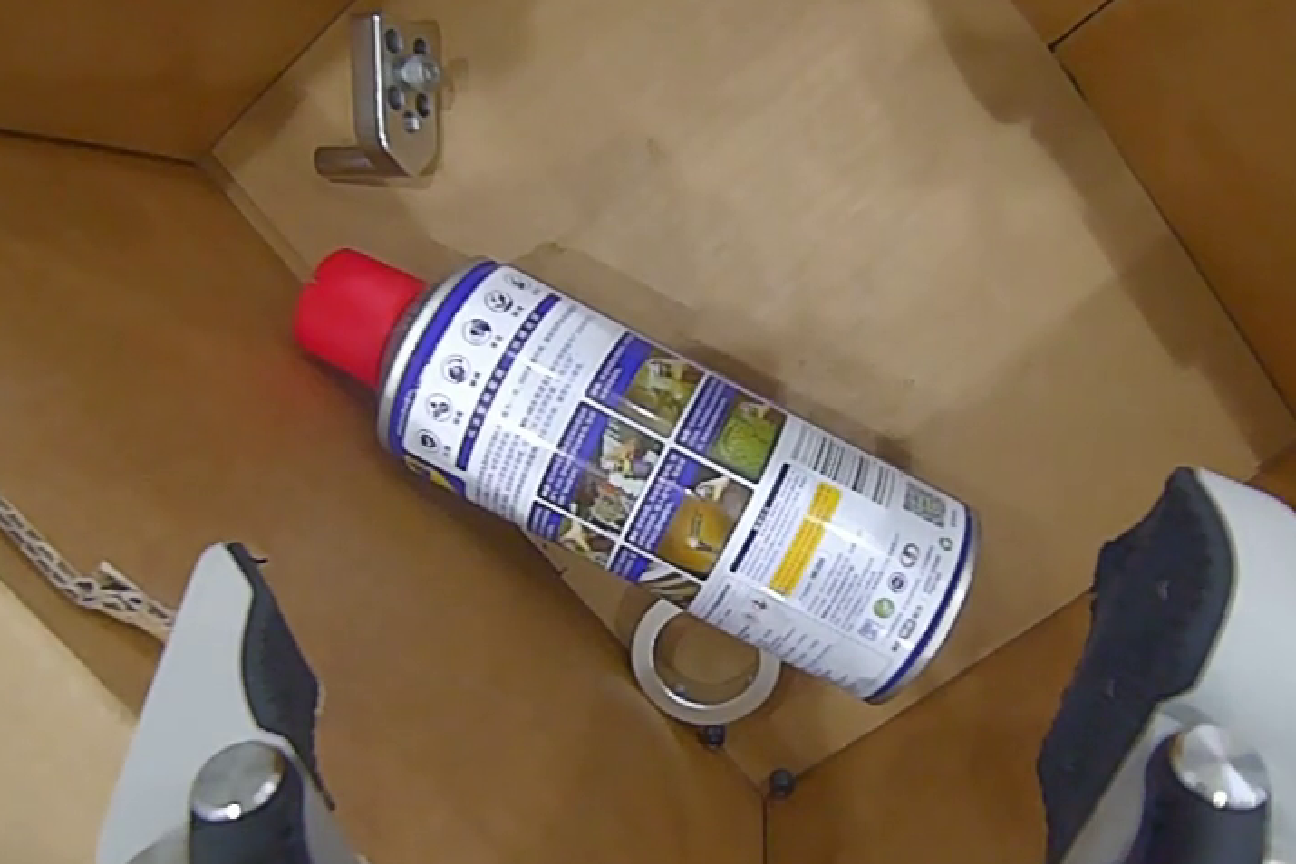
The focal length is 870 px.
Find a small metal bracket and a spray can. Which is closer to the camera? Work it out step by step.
Small metal bracket: pixel (397, 100), depth ≈ 24.0 cm
Spray can: pixel (675, 480), depth ≈ 21.7 cm
Compare the depths: 21.7 < 24.0
Closer to the camera: spray can
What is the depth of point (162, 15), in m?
0.20
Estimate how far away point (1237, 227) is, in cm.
22.1
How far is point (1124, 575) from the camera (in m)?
0.10
